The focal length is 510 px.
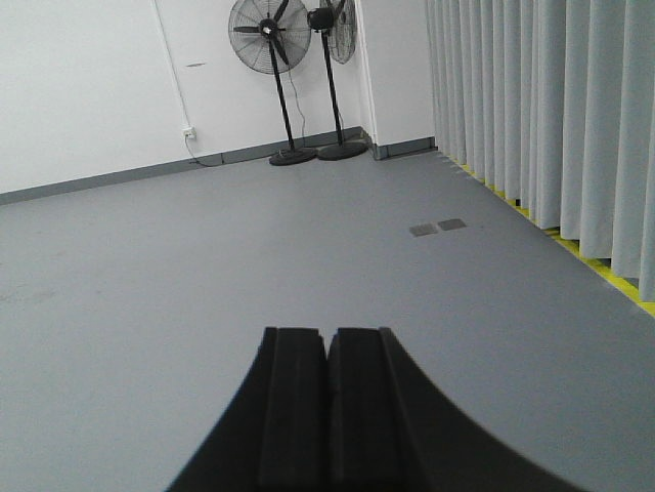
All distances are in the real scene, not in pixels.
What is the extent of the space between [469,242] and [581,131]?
633 millimetres

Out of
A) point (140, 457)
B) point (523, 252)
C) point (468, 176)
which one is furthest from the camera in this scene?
point (468, 176)

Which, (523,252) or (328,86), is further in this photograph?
(328,86)

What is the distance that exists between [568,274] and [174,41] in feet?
10.374

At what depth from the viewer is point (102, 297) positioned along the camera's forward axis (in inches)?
90.65

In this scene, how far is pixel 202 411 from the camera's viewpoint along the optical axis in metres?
1.505

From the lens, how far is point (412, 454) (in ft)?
0.287

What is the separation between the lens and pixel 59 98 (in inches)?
151.22

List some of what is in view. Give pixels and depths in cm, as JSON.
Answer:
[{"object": "yellow floor strip", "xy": [614, 282], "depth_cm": 172.9}]

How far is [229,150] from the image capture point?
4.083 m

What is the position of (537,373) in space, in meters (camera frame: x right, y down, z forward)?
(0.569, 0.392, 1.404)

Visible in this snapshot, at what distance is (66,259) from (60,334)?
34.10 inches

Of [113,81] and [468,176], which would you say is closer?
[468,176]

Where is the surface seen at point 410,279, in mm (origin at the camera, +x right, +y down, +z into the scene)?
(317, 192, 1978)

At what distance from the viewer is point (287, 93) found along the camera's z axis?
3907mm

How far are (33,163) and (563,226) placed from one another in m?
3.845

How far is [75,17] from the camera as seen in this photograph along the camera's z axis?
11.916ft

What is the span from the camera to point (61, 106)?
3.862 metres
